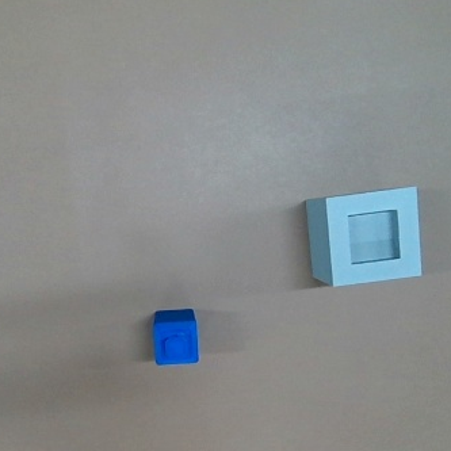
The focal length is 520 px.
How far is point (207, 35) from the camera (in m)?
0.577
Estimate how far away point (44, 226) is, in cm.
60.8
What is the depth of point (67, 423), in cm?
64.0
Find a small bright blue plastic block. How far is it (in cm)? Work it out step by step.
Location: (175, 328)
Edges: (153, 338), (196, 336)
Span in the image = sqrt((196 - 153)^2 + (338 - 336)^2) = 43 px
Actual span ≈ 4.7 cm
Depth = focal length * actual span / span in the image = 520 * 4.7 / 43 = 56.8 cm
